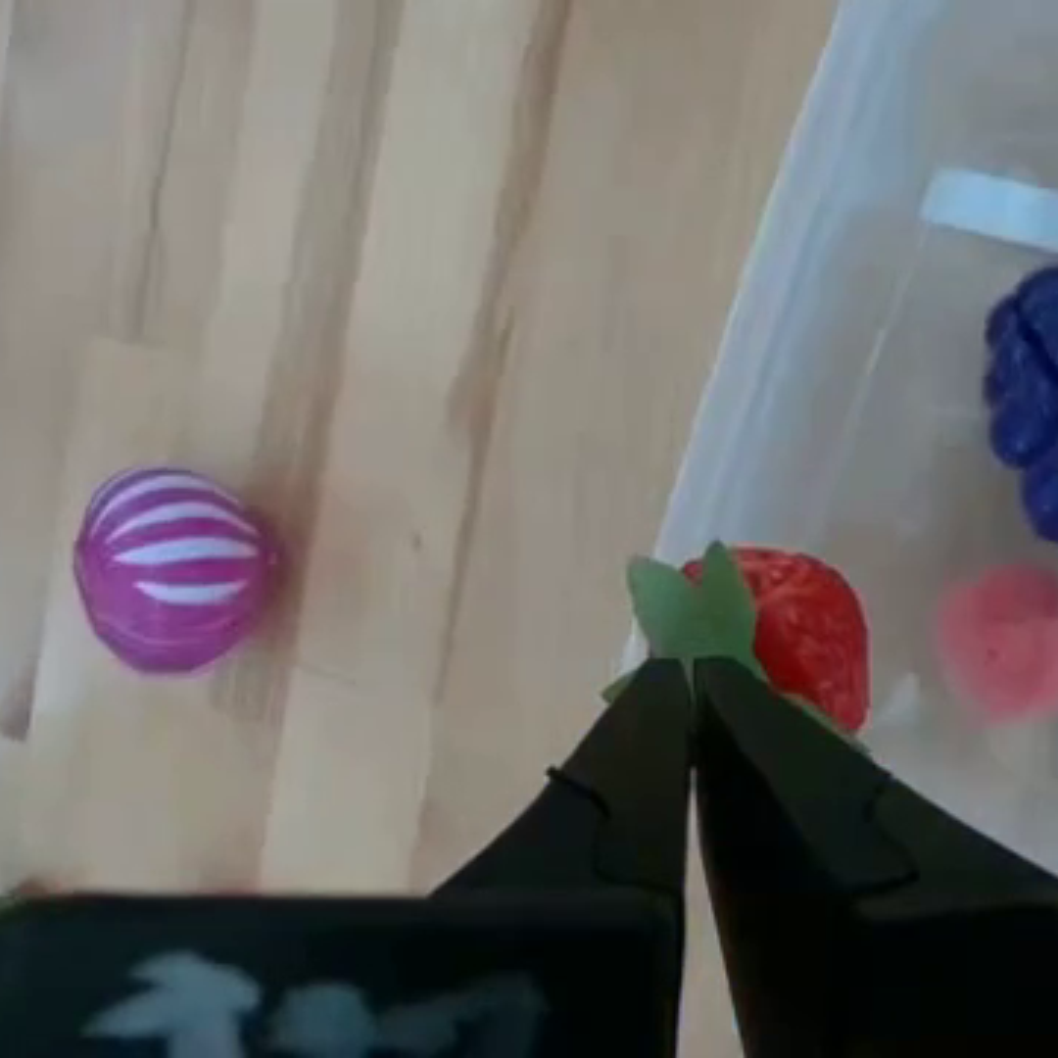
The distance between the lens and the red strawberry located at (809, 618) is 12.5 cm.
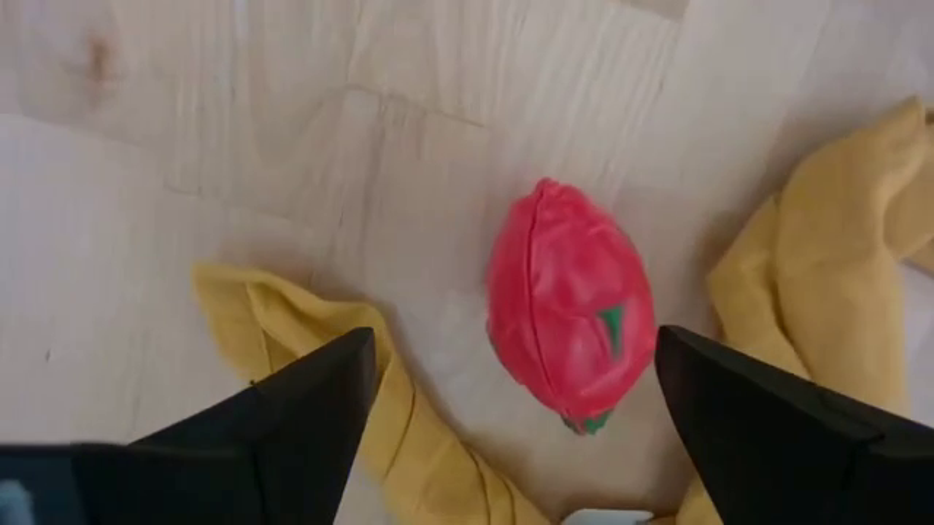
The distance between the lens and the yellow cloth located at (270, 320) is 14.8 cm.
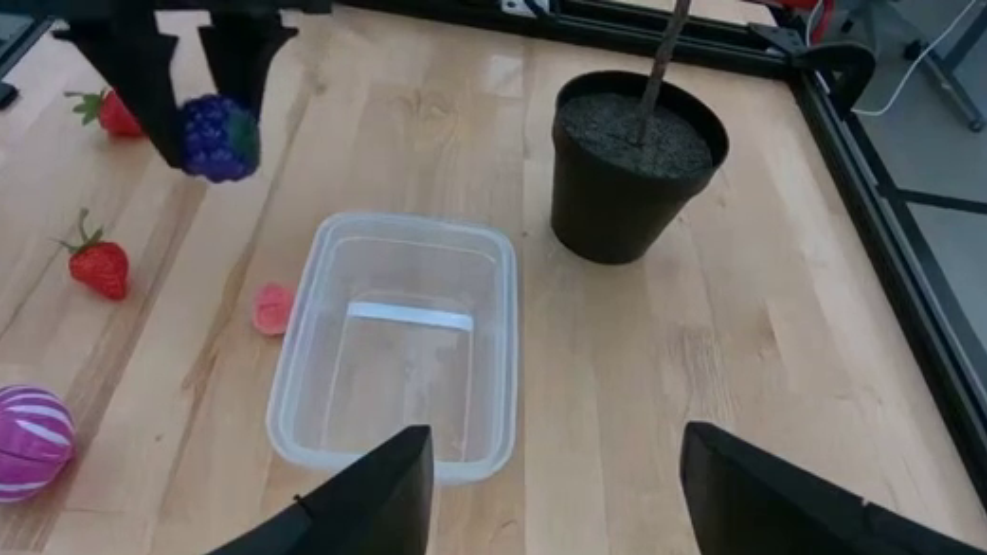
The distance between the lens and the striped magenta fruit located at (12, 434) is 27.5 cm.
